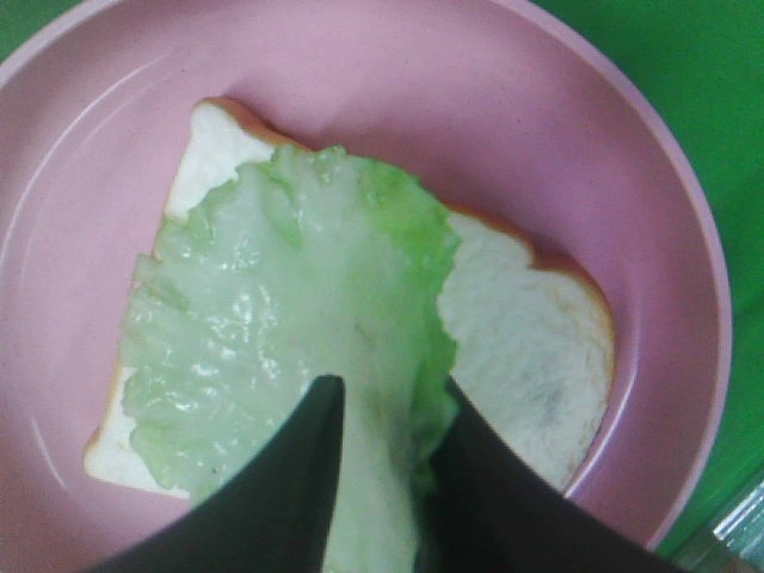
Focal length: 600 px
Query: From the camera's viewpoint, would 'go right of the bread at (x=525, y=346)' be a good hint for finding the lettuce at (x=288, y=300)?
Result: no
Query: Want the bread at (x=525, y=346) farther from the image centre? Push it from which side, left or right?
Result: left
